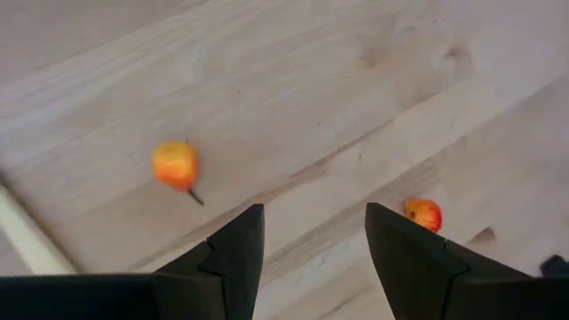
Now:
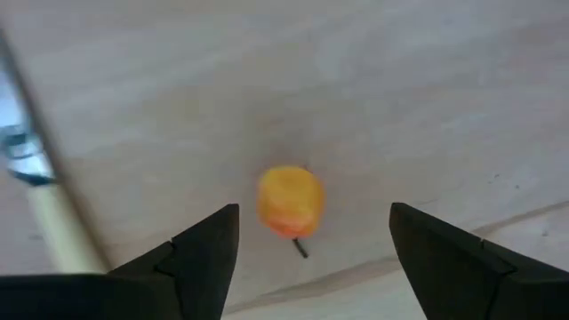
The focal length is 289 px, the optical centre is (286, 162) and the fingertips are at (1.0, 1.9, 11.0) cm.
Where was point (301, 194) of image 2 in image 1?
[179, 155]
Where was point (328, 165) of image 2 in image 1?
[204, 138]
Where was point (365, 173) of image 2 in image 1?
[229, 139]
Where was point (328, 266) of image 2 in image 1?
[220, 207]
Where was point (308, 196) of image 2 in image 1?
[184, 155]
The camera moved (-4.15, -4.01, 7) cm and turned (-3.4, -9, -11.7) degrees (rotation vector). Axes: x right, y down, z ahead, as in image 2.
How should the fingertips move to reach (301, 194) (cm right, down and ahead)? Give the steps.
In image 1: (179, 155)
Lens distortion: small
Without the rotation = (179, 155) rotated by (3.4, 9, 11.7) degrees = (233, 122)
Parallax in y = 122 - 194 = -72 px
Pixels from centre = 122 - 162 = -40 px
Depth = (focal length · move down - pixels from centre · move ahead) / parallax = (289 · (-4.01) - (-40) · 7) / (-72) = (-1158.89 - (-280)) / (-72) = -878.89 / (-72) = 12.2 cm
Right of the camera = (x - centre x) · depth / focal length = (301 - 286) · 12.2 / 289 = 0.6 cm
Down from the camera = (y - centre y) · depth / focal length = (194 - 162) · 12.2 / 289 = 1.4 cm
From the fingertips = (right, down, depth) - fingertips = (0.6, 1.4, 12.2) - (1.0, 1.9, 11.0) = (-0.4, -0.5, 1.2) cm
Between the fingers? maybe
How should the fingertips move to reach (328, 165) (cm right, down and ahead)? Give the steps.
In image 1: (204, 138)
Lens distortion: small
Without the rotation = (204, 138) rotated by (3.4, 9, 11.7) degrees = (259, 110)
Parallax in x = 259 - 328 = -69 px
Pixels from centre = 259 - 286 = -27 px
Depth = (focal length · move right - pixels from centre · move ahead) / parallax = (289 · (-4.15) - (-27) · 7) / (-69) = (-1199.35 - (-189)) / (-69) = -1010.35 / (-69) = 14.6 cm
Right of the camera = (x - centre x) · depth / focal length = (328 - 286) · 14.6 / 289 = 2.1 cm
Down from the camera = (y - centre y) · depth / focal length = (165 - 162) · 14.6 / 289 = 0.2 cm
From the fingertips = (right, down, depth) - fingertips = (2.1, 0.2, 14.6) - (1.0, 1.9, 11.0) = (1.1, -1.7, 3.6) cm
Between the fingers? no
